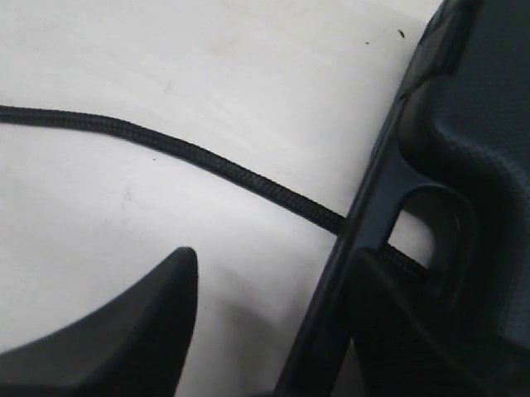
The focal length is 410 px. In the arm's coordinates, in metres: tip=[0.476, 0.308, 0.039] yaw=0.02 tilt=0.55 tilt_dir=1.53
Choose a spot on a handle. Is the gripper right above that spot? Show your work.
Handle: pixel (364, 215)
Spot straight below the gripper: (261, 286)
Offset right in the image ~ 0.032 m
Offset up in the image ~ 0.025 m
Image right, in the arm's axes = (cos(yaw), sin(yaw)) = (cos(0.02), sin(0.02)) = (1.000, 0.020)
Image up, in the arm's axes = (-sin(yaw), cos(yaw)) = (-0.020, 1.000)
Move = offset right * image right + offset up * image up = 0.032 * (1.000, 0.020) + 0.025 * (-0.020, 1.000) = (0.032, 0.026) m
Goal = tip + move = (0.476, 0.308) + (0.032, 0.026) = (0.508, 0.334) m
Distance to move = sqrt(0.032**2 + 0.026**2) = 0.041 m
Lined up (within 0.02 m)? 0.041 >= 0.02, so no
